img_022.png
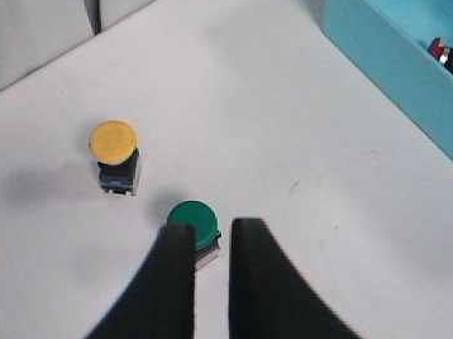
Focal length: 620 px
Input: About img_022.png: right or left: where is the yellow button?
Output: Left
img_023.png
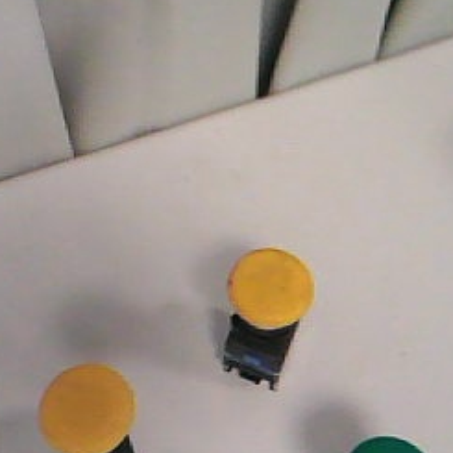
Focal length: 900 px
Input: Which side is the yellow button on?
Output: Left
